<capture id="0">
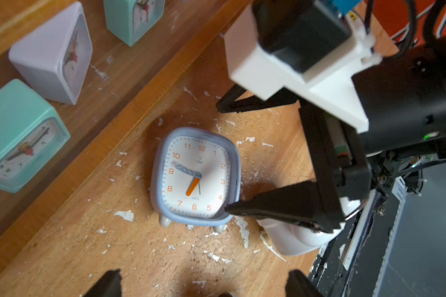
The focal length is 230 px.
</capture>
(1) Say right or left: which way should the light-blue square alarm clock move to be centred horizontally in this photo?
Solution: right
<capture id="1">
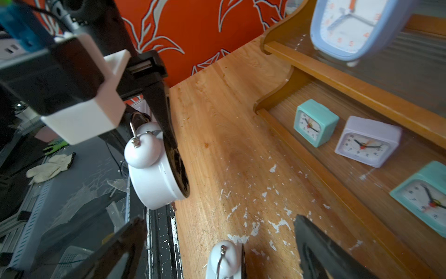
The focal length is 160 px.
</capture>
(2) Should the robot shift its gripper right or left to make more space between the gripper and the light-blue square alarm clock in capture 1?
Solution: left
